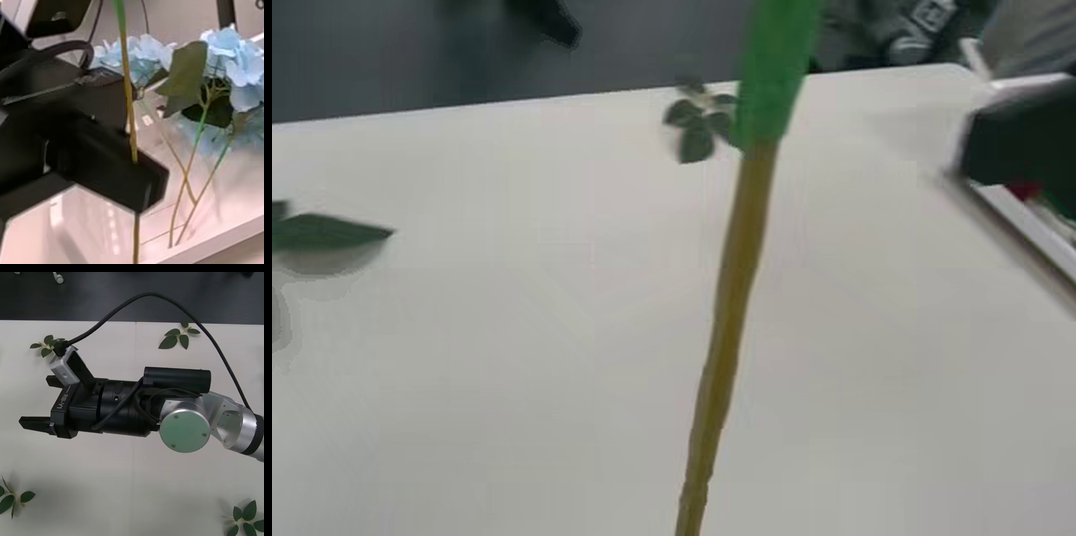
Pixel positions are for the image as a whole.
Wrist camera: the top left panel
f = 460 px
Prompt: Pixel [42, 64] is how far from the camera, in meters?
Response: 0.27m

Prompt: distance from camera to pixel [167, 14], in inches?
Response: 80in

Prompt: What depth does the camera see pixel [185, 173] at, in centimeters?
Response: 65cm

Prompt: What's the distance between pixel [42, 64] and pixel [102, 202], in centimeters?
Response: 43cm

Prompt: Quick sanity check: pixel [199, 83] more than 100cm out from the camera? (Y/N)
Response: N

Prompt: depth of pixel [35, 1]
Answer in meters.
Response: 0.23m

